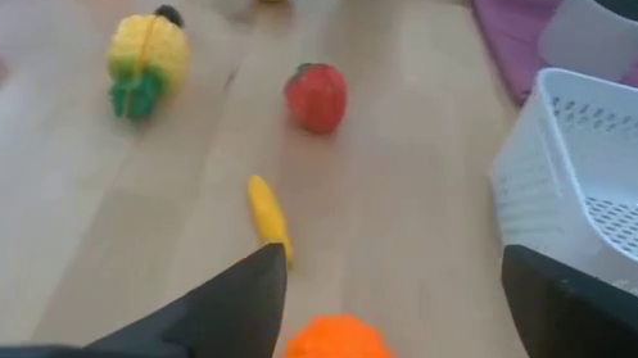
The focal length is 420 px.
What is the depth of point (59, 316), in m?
0.20
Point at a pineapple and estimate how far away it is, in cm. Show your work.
Location: (148, 54)
Edges: (144, 15), (152, 109)
Apparent size = sqrt((152 - 144)^2 + (109 - 15)^2) = 94 px
Real size ≈ 6.4 cm
Depth = focal length * real size / apparent size = 420 * 6.4 / 94 = 28.6 cm
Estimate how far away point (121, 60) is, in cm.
26.6
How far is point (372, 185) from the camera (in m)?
0.30
